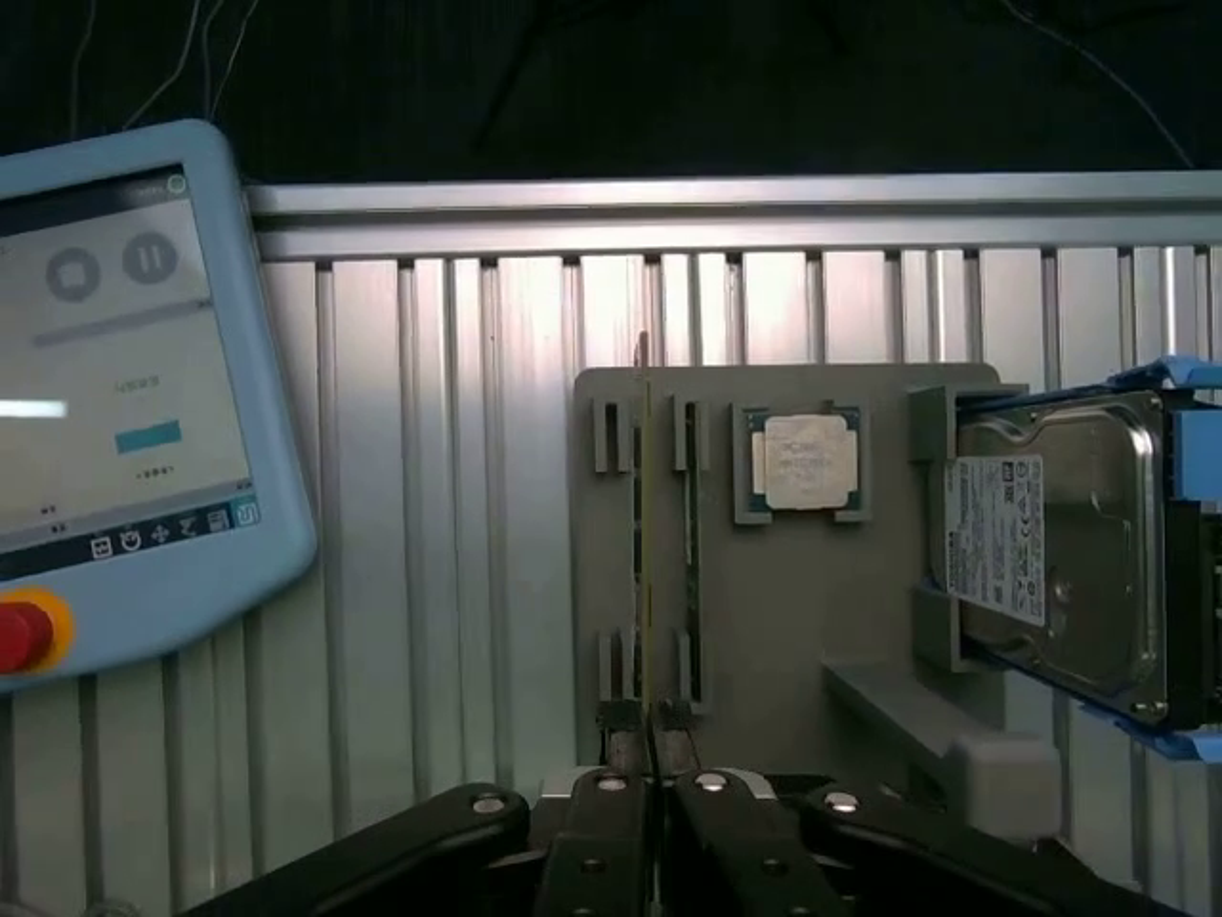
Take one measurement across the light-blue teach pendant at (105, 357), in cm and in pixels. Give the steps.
Actual span ≈ 22.5 cm
Opposite edges: (63, 146), (165, 650)
Span in the image = √((165 − 63)² + (650 − 146)²) = 514 px
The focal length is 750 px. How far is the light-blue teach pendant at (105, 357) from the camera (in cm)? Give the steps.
Distance from the camera = focal length × actual span ÷ span in the image = 750 × 22.5 ÷ 514 = 32.8 cm
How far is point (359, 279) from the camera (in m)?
0.36
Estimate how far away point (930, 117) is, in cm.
120.8
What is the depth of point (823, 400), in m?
0.36
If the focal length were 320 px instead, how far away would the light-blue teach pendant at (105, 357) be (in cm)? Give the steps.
Distance from the camera = focal length × actual span ÷ span in the image = 320 × 22.5 ÷ 514 = 14.0 cm
